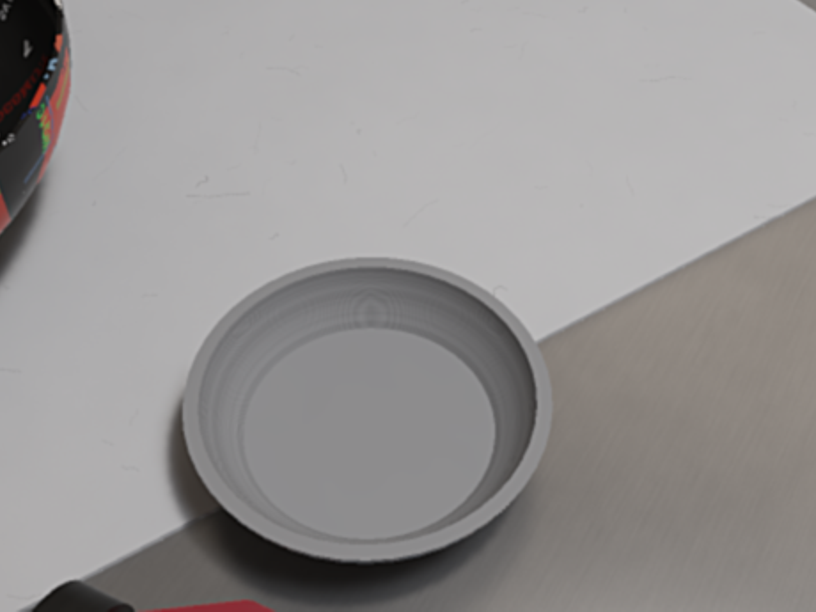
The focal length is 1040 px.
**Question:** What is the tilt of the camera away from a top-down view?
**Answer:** 40 degrees

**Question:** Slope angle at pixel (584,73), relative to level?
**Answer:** 0 degrees

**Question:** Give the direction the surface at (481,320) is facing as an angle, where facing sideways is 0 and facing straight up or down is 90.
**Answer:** 27 degrees

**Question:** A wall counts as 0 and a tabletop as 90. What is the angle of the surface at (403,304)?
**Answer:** 36 degrees

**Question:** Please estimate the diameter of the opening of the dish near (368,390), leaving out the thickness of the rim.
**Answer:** 0.091 m

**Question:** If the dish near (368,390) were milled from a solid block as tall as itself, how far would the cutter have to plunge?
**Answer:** 0.017 m

